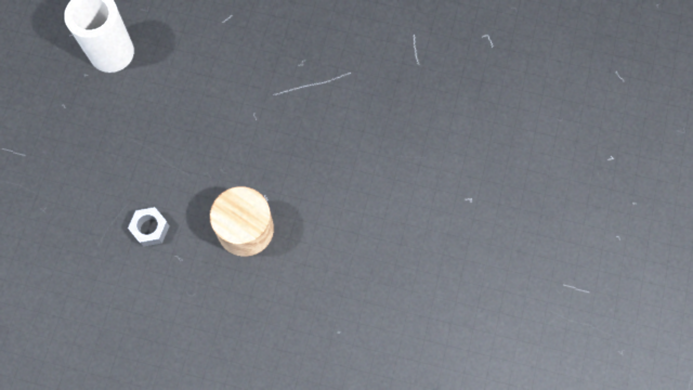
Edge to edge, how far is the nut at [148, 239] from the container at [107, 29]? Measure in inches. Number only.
3.8
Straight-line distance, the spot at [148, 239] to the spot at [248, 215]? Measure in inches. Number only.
2.5
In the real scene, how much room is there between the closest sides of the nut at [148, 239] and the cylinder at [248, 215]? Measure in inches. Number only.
1.1
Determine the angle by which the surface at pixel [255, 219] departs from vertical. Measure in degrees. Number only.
90
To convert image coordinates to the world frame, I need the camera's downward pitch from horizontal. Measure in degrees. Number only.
72
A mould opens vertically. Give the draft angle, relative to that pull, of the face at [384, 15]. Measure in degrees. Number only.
90
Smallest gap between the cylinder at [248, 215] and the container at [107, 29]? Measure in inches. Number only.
4.6
